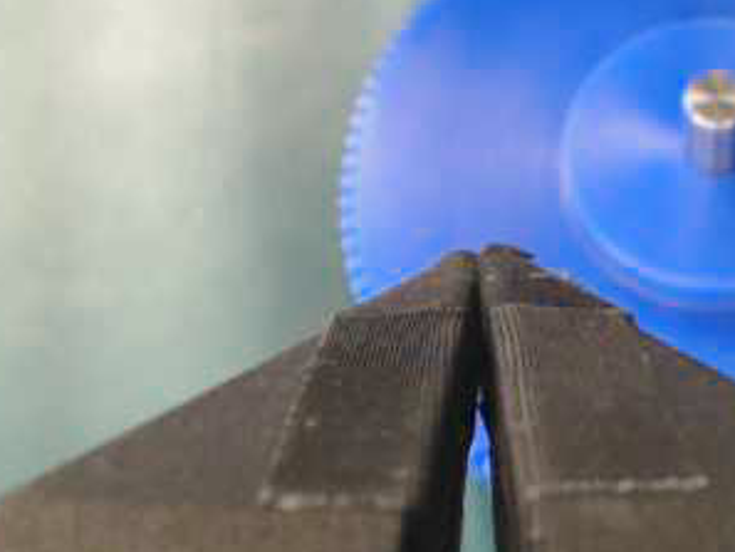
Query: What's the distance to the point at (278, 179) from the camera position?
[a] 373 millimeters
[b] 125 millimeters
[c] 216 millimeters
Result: [a]
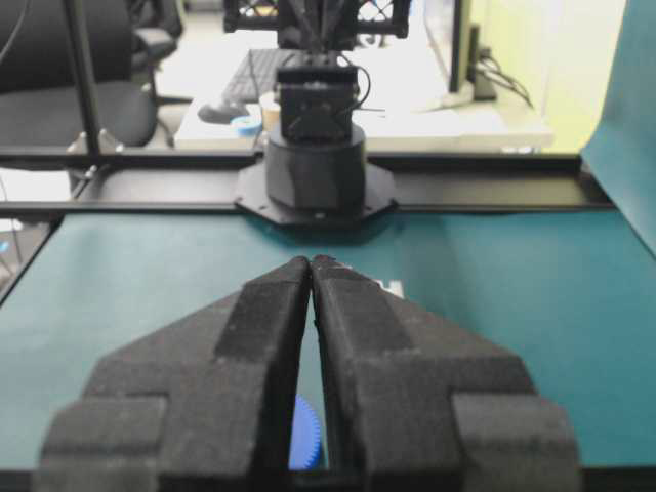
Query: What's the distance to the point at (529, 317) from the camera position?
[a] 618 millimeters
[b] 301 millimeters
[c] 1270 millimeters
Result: [a]
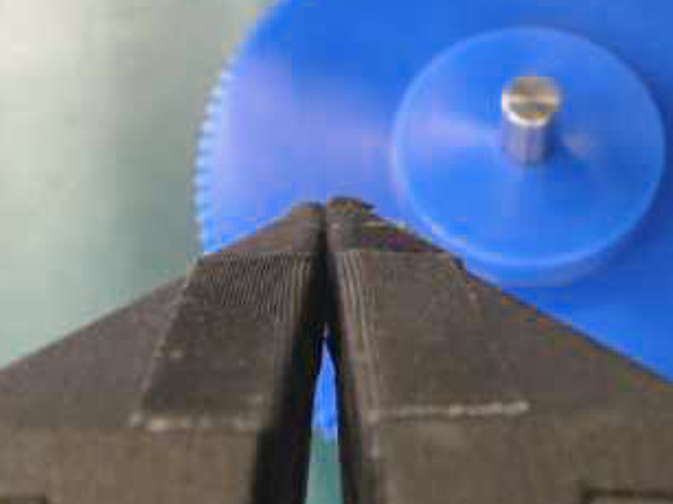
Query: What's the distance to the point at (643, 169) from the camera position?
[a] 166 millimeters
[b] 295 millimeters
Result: [b]
